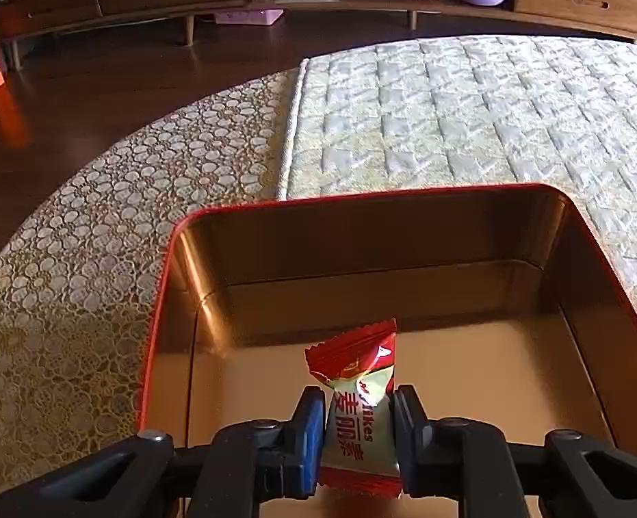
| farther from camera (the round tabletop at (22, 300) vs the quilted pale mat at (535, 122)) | The quilted pale mat. |
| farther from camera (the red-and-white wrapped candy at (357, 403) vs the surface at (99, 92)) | The surface at (99, 92). |
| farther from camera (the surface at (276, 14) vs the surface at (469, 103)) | The surface at (276, 14). |
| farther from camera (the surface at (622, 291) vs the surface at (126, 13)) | The surface at (126, 13). |
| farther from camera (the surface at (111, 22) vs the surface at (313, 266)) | The surface at (111, 22). |
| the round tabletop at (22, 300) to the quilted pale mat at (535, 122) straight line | 390 millimeters. |
